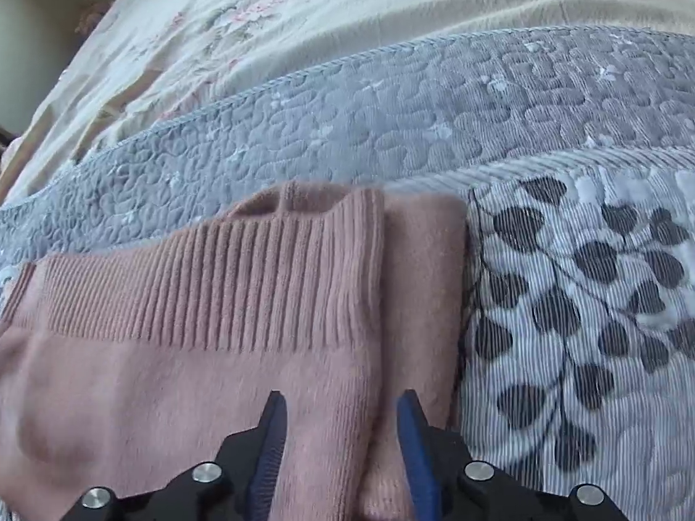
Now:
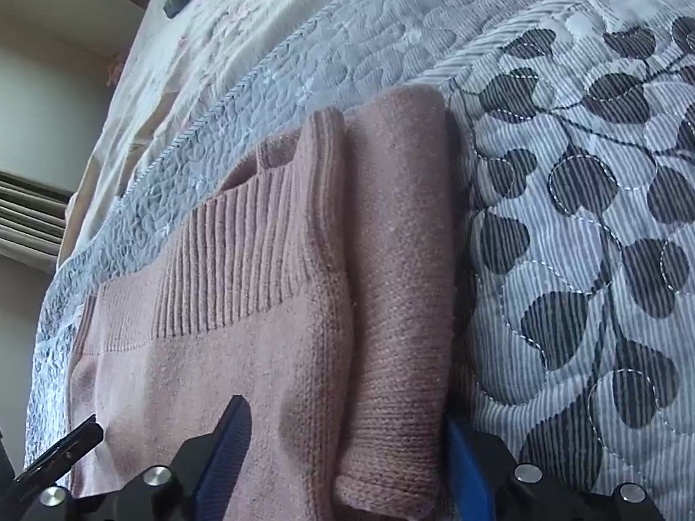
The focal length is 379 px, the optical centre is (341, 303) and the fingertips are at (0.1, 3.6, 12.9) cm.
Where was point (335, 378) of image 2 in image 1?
[367, 423]
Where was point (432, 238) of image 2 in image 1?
[450, 332]
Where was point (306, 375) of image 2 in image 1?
[343, 417]
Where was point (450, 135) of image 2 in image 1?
[465, 244]
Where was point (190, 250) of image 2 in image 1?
[192, 264]
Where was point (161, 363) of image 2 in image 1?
[143, 367]
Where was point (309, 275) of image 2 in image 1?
[354, 339]
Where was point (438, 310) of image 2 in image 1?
[445, 383]
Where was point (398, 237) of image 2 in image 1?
[428, 327]
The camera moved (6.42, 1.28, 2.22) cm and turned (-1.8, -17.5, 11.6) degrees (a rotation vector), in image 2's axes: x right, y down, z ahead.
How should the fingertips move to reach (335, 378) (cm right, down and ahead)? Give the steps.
Same point in image 1: (367, 423)
Lens distortion: small
Without the rotation = (367, 423) rotated by (1.8, 17.5, -11.6) degrees = (513, 399)
Disparity in x = 513 - 335 = 178 px
Pixels from centre = 513 - 341 = 172 px
Depth = (focal length × move right - pixels from centre × move ahead) / disparity = (379 × 6.42 - 172 × 2.22) / 178 = (2433.18 - 381.84) / 178 = 2051.34 / 178 = 11.5 cm
Right of the camera = (x - centre x) × depth / focal length = (335 - 341) × 11.5 / 379 = -0.2 cm
Down from the camera = (y - centre y) × depth / focal length = (378 - 303) × 11.5 / 379 = 2.3 cm
Offset = (right, down, depth) - fingertips = (-0.2, 2.3, 11.5) - (0.1, 3.6, 12.9) = (-0.3, -1.3, -1.4) cm
If I closed now, would that point be between the fingertips? maybe
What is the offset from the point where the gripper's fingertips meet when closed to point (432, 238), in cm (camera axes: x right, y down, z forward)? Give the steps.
Same point in image 1: (450, 332)
Lens distortion: small
Without the rotation = (450, 332) rotated by (1.8, 17.5, -11.6) degrees = (594, 285)
Disparity in x = 594 - 432 = 162 px
Pixels from centre = 594 - 341 = 253 px
Depth = (focal length × move right - pixels from centre × move ahead) / disparity = (379 × 6.42 - 253 × 2.22) / 162 = (2433.18 - 561.66) / 162 = 1871.52 / 162 = 11.6 cm
Right of the camera = (x - centre x) × depth / focal length = (432 - 341) × 11.6 / 379 = 2.8 cm
Down from the camera = (y - centre y) × depth / focal length = (238 - 303) × 11.6 / 379 = -2.0 cm
Offset = (right, down, depth) - fingertips = (2.8, -2.0, 11.6) - (0.1, 3.6, 12.9) = (2.7, -5.6, -1.3) cm
If I closed now, would that point be between the fingertips? no
